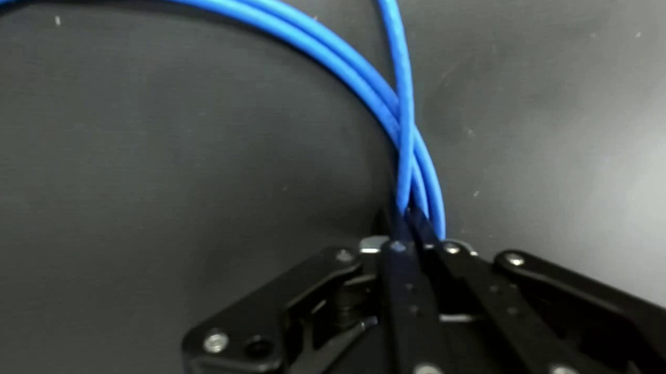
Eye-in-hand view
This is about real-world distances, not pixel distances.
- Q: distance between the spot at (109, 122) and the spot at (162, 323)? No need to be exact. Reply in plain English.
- Looks like 4 in.
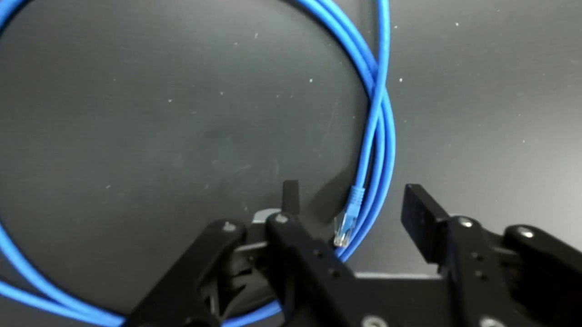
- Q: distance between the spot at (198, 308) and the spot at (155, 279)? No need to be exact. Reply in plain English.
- Looks like 6 in.
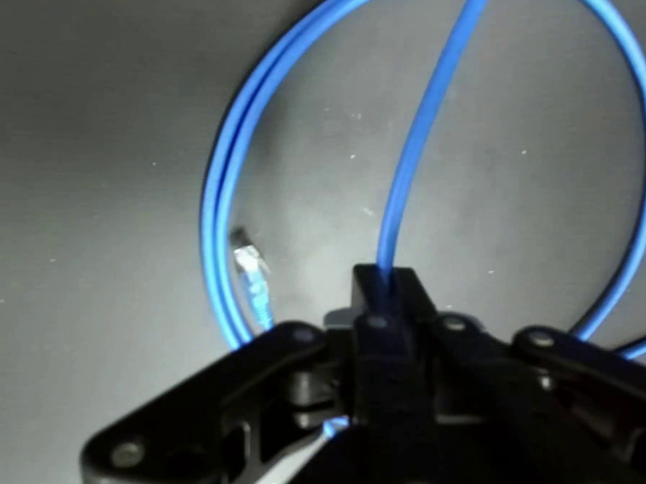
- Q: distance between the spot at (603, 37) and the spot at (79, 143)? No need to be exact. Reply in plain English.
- Looks like 10 in.
